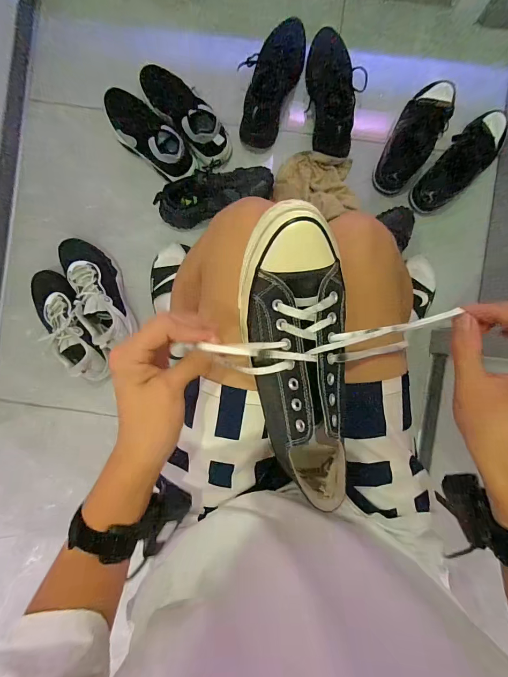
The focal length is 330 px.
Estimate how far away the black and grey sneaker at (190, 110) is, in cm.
81.7
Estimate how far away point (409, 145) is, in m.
0.735
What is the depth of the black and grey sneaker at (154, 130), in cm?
80.6
